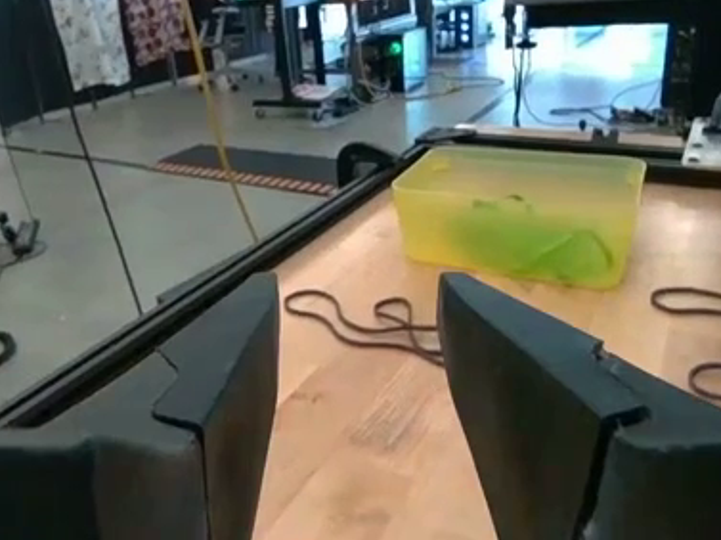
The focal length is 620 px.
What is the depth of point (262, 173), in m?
3.401
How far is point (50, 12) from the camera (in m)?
4.924
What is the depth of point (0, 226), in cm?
292.2
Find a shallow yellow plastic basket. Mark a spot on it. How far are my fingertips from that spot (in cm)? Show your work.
Where the fingertips would meet: pixel (361, 312), depth ~ 11.0 cm
Shallow yellow plastic basket: pixel (513, 213), depth ~ 46.5 cm
Ahead = object depth - fingertip depth = 46.5 - 11.0 = 35.5 cm
Right of the fingertips ~ 14.7 cm
Down from the fingertips ~ -1.2 cm
Straight-line distance = sqrt(ahead**2 + right**2 + down**2) = sqrt(35.5**2 + 14.7**2 + (-1.2)**2) = 38.4 cm
